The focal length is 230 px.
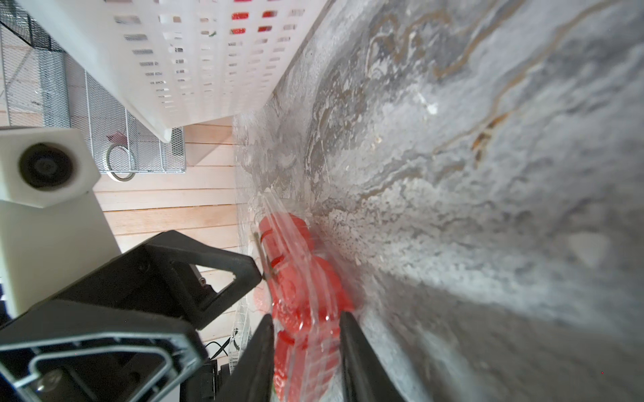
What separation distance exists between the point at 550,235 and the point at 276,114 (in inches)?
8.76

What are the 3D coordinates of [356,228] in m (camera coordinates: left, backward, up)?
(-0.023, -0.112, -0.014)

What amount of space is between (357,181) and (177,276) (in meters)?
0.124

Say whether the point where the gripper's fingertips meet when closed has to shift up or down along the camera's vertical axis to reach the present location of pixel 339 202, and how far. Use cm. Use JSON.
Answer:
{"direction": "up", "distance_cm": 4.8}

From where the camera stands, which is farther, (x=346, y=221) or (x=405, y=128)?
(x=346, y=221)

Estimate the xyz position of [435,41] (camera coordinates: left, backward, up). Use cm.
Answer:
(-3.8, -6.8, 4.4)

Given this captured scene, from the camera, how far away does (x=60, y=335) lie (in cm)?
8.5

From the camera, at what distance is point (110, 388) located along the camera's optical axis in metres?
0.098

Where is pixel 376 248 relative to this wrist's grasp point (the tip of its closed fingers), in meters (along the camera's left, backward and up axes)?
(-0.029, -0.003, 0.030)

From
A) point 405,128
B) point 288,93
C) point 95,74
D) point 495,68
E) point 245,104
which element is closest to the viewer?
point 495,68

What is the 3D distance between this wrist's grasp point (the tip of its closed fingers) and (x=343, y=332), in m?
0.016

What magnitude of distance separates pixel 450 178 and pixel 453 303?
0.115ft

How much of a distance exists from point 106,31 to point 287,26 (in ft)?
0.272

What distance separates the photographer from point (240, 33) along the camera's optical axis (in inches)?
4.57

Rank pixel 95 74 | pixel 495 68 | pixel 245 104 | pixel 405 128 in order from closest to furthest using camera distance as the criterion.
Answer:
pixel 495 68, pixel 405 128, pixel 95 74, pixel 245 104

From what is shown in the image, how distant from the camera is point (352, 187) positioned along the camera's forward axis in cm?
11.4

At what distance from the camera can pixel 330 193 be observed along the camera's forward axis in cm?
13.4

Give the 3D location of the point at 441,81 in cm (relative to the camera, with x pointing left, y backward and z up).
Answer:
(-4.0, -6.7, 3.2)

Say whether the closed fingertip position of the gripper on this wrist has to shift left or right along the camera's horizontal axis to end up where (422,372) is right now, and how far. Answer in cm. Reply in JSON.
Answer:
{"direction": "right", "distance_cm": 4.0}

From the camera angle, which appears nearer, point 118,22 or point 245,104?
point 118,22

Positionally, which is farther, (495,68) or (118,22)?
(118,22)

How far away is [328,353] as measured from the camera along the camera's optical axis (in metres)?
0.110

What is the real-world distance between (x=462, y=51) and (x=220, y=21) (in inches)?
3.93

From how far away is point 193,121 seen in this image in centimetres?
22.1

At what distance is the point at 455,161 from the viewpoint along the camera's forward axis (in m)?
0.065

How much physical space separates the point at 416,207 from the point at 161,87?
0.156 meters

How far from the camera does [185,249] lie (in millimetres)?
135
